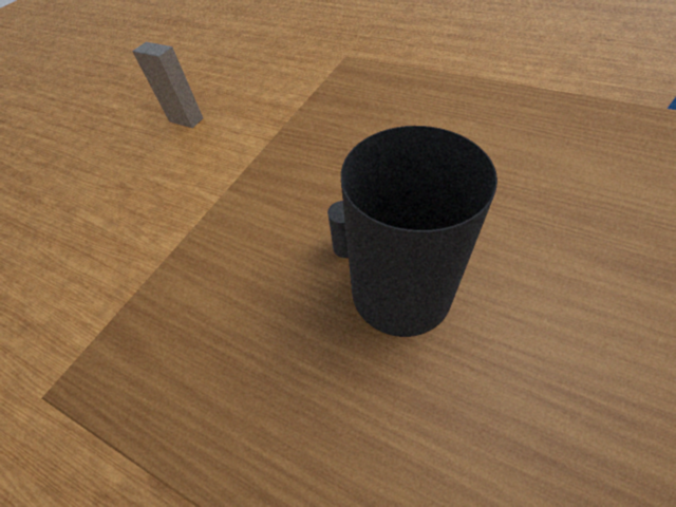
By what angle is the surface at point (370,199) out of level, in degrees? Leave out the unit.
90
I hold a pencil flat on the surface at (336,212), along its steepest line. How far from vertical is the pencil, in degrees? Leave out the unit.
90
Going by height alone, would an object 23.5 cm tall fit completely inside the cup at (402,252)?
No
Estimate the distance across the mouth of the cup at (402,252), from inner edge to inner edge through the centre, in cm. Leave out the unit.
9.1
